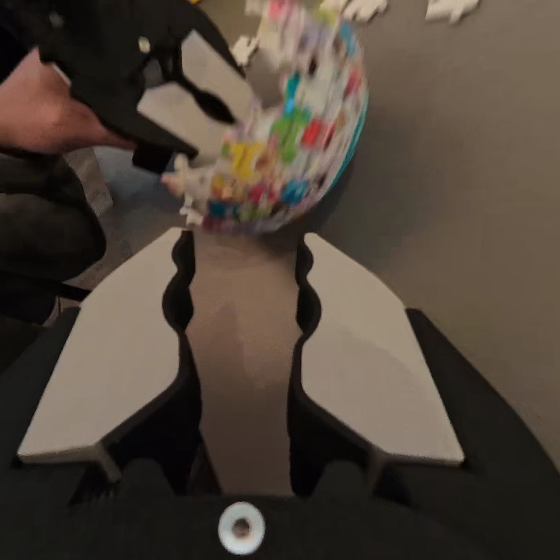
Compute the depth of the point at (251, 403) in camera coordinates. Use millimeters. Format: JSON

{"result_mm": 216}

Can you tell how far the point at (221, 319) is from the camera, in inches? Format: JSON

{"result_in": 10}

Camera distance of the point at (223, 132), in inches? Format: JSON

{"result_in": 9}

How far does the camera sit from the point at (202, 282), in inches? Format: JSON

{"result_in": 10}

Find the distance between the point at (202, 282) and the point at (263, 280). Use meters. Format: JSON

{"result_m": 0.05}

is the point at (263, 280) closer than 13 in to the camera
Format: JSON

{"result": true}

